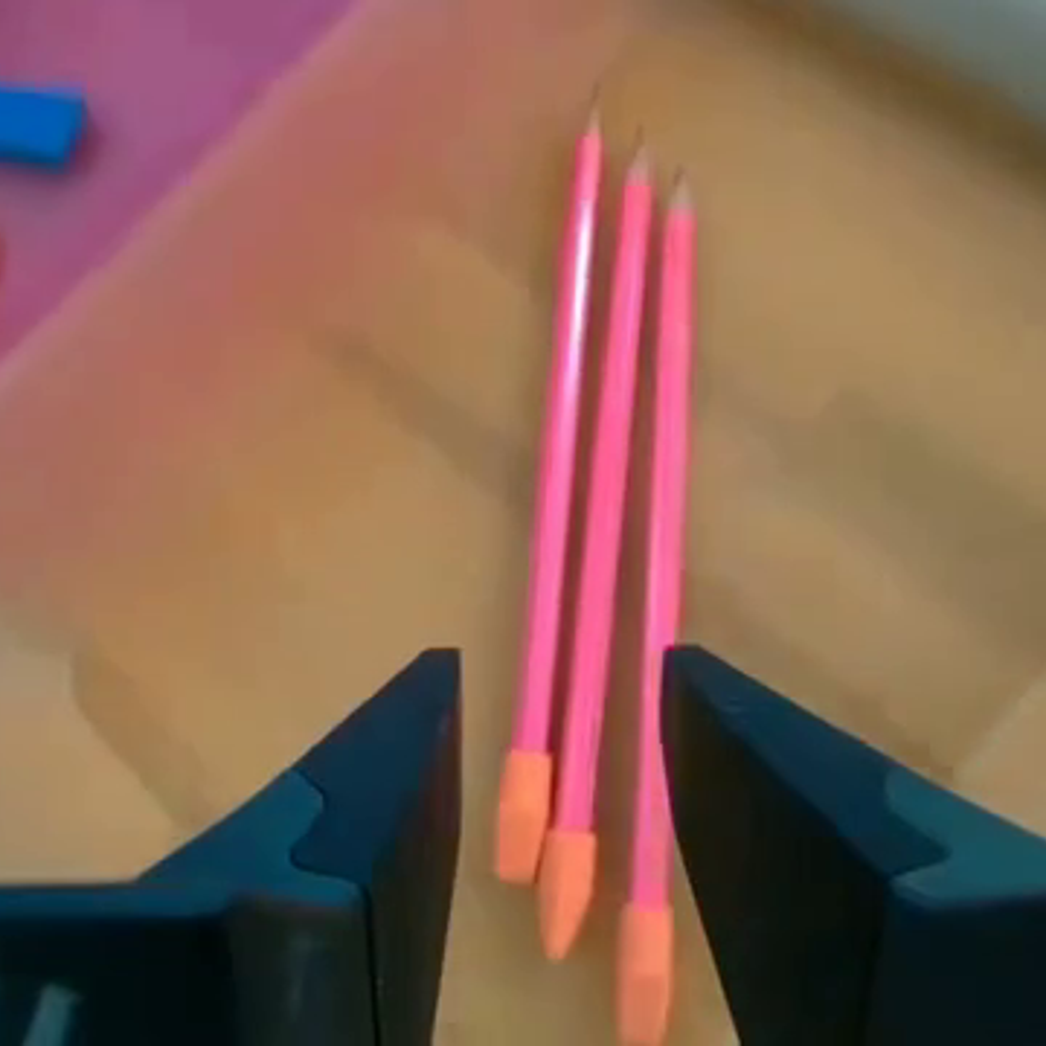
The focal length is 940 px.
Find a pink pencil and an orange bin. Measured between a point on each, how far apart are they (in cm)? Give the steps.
Pink pencil: pixel (570, 832), depth ≈ 19.3 cm
Orange bin: pixel (1041, 469), depth ≈ 19.9 cm
Offset across the image ≈ 12.6 cm
Depth offset = 19.9 - 19.3 = 0.6 cm
Distance = sqrt(offset across the image^2 + depth offset^2) = sqrt(12.6^2 + 0.6^2) = 12.6 cm
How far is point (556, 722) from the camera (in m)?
0.205
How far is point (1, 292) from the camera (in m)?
0.266
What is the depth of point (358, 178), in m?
0.224
